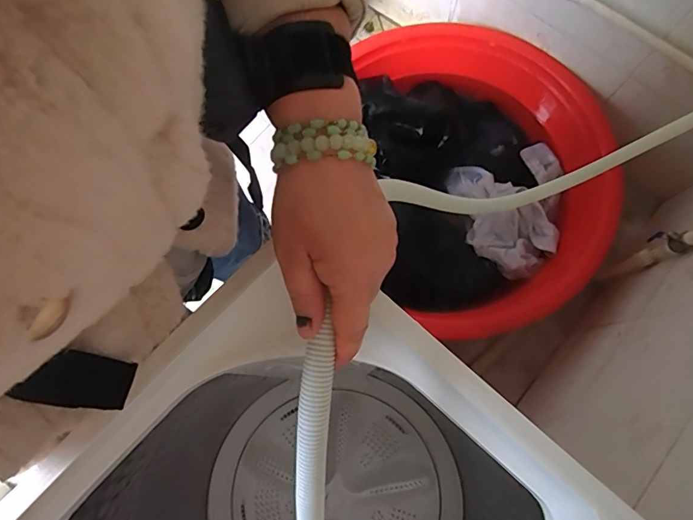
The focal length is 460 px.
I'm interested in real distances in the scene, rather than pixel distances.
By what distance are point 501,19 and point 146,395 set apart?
3.934ft

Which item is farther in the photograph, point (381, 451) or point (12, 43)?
point (381, 451)

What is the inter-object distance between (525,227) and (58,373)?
3.512 ft

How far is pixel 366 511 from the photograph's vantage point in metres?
0.808

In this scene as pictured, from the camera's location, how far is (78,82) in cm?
10.8

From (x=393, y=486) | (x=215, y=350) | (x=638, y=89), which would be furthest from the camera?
(x=638, y=89)

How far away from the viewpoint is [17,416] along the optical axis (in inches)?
10.16

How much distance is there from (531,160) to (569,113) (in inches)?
5.41

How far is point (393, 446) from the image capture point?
82.7 cm

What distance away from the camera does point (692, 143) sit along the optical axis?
1013mm

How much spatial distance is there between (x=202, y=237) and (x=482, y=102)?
1.094 metres

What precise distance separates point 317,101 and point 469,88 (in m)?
1.124

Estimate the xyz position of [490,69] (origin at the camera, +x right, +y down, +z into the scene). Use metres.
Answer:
(0.378, -0.499, 1.217)

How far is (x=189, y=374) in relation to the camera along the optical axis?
35.2 cm

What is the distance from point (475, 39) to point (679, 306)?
2.598 ft

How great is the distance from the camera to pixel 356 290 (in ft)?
0.851

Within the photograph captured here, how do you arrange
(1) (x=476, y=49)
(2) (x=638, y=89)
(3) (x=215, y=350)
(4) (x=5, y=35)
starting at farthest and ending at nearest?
(1) (x=476, y=49) → (2) (x=638, y=89) → (3) (x=215, y=350) → (4) (x=5, y=35)

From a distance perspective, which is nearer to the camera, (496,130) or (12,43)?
(12,43)

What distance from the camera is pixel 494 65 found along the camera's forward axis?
3.966ft

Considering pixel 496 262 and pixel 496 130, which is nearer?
pixel 496 262

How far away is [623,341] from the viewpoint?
34.89 inches

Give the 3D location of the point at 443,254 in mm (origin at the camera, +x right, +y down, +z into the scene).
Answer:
(249, -13, 1185)

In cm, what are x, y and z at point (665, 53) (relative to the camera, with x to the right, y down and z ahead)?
(62.7, -40.6, 91.6)
